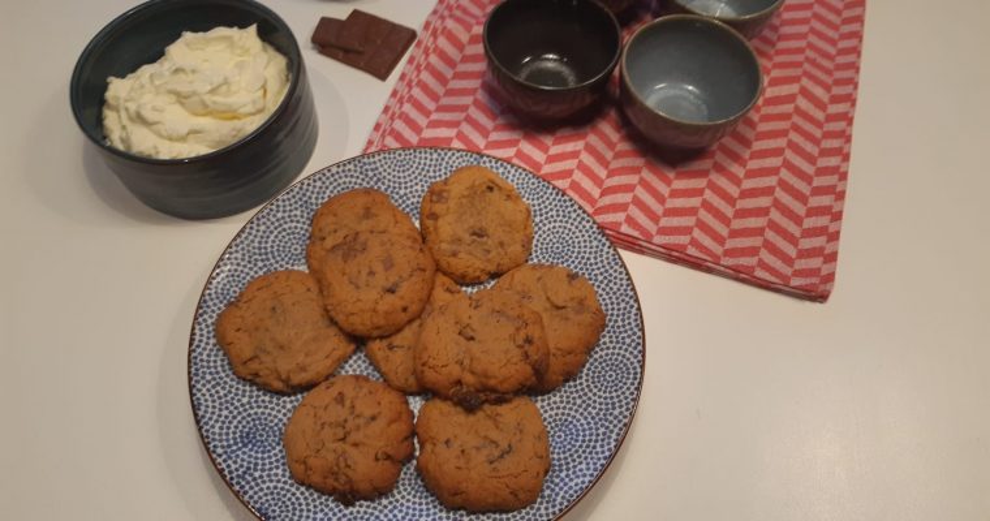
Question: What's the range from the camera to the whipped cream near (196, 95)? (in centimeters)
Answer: 51 centimeters

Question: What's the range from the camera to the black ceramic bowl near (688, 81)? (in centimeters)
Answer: 61 centimeters

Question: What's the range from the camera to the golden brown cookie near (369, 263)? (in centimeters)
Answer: 47 centimeters

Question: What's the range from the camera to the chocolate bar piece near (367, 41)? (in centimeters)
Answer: 61 centimeters

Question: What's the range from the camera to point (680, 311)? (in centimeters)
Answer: 53 centimeters

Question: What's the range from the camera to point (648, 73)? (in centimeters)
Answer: 61 centimeters

